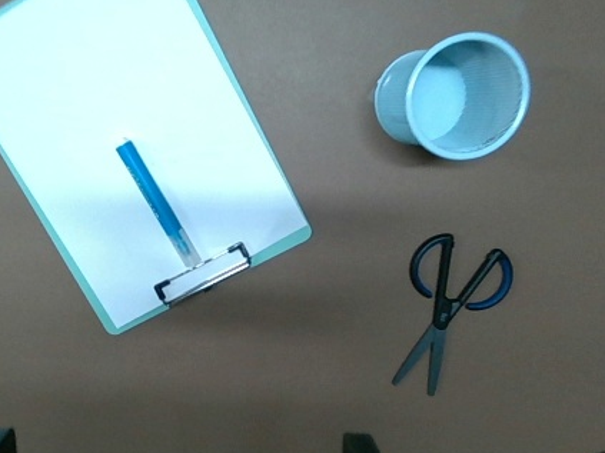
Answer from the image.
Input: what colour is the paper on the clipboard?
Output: white
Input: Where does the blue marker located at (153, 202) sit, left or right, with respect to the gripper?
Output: Left.
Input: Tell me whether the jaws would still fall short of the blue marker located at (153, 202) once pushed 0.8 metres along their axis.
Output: Nope.
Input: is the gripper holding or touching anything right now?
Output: no, the gripper doesn't seem to be holding or touching anything.
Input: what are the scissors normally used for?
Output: cutting things like paper
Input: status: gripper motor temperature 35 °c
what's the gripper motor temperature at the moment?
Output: the gripper motor is at 35 °c.
